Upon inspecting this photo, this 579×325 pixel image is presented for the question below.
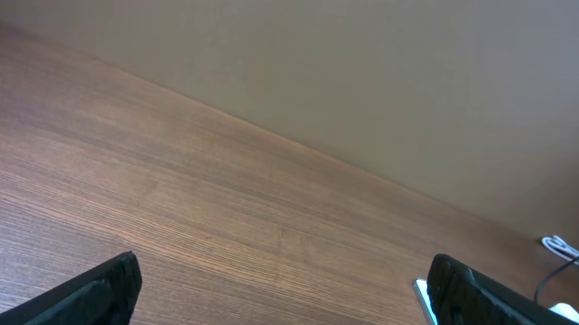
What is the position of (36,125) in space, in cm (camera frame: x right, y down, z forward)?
(-30.3, -4.5, 35.3)

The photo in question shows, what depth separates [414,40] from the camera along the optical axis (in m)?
0.538

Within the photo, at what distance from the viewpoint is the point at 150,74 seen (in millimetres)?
572

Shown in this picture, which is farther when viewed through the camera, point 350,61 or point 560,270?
point 560,270

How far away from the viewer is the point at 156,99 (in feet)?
1.742

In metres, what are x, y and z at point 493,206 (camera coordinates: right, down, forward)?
(0.492, 0.106, 0.715)

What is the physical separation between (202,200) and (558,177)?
0.785m

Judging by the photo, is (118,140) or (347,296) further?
(118,140)

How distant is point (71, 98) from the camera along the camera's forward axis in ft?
1.395

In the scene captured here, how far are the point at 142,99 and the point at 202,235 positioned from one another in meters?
0.309

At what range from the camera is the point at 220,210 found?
1.199 ft

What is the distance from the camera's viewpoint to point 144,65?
1.853ft

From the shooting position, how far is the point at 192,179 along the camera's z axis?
0.393m

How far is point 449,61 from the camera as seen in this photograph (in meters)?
0.555

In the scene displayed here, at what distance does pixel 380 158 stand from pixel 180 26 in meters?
0.477

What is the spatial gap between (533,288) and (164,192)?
2.152ft

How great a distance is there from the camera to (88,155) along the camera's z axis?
1.142 feet

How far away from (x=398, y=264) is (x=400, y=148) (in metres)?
0.292

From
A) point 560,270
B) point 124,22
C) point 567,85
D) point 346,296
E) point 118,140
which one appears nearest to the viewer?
point 346,296

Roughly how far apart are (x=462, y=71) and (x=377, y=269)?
0.415 metres

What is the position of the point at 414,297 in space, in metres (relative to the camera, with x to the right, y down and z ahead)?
(0.162, 0.175, 0.383)

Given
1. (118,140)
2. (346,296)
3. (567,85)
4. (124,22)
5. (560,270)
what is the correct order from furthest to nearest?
(560,270) → (567,85) → (124,22) → (118,140) → (346,296)

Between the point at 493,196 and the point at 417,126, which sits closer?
the point at 417,126
